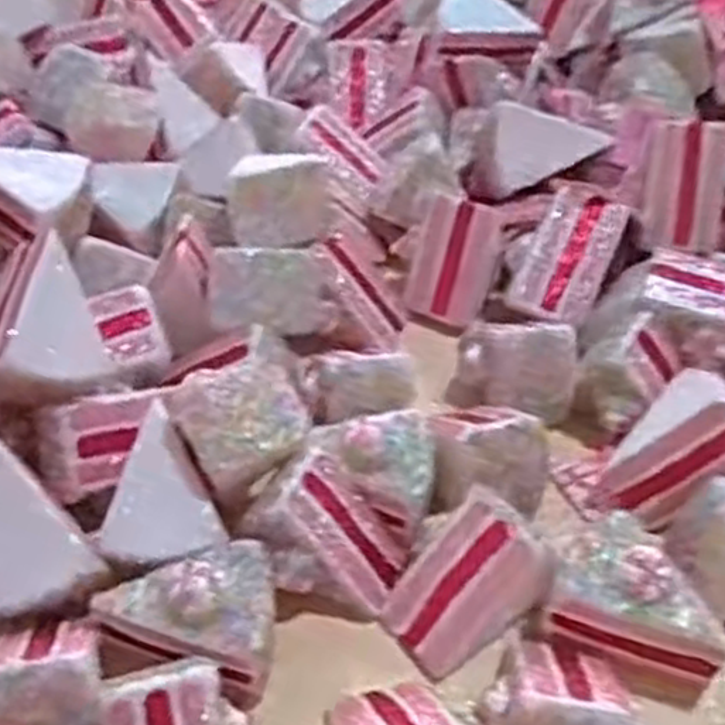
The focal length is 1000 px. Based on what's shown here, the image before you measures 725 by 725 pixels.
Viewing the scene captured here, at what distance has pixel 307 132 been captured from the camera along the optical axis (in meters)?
0.751

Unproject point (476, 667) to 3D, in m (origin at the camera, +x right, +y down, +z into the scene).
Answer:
(0.058, 0.155, 0.508)

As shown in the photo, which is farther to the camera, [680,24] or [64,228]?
[680,24]

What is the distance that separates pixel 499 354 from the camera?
0.605 meters

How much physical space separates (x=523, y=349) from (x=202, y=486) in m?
0.208

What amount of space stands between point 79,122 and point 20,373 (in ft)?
0.850

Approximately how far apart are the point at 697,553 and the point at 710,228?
0.823ft

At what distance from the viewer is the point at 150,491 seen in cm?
51.0

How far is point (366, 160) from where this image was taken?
778 mm

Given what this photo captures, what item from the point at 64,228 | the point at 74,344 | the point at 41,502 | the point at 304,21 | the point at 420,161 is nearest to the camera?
the point at 41,502

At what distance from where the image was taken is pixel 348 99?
0.846 m

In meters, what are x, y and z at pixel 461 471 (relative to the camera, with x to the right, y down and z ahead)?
(0.054, 0.059, 0.545)

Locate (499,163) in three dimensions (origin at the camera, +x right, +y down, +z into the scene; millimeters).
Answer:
(98, -142, 718)

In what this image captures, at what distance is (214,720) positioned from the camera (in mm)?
437

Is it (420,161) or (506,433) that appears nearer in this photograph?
(506,433)

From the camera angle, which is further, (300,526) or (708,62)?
(708,62)

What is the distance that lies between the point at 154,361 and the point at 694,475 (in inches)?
12.36

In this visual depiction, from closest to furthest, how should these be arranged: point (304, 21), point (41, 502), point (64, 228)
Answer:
1. point (41, 502)
2. point (64, 228)
3. point (304, 21)

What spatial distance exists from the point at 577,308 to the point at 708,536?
0.184 meters

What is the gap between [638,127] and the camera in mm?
711

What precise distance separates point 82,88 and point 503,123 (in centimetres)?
32.0

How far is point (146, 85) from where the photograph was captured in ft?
2.527

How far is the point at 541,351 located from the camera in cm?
59.7
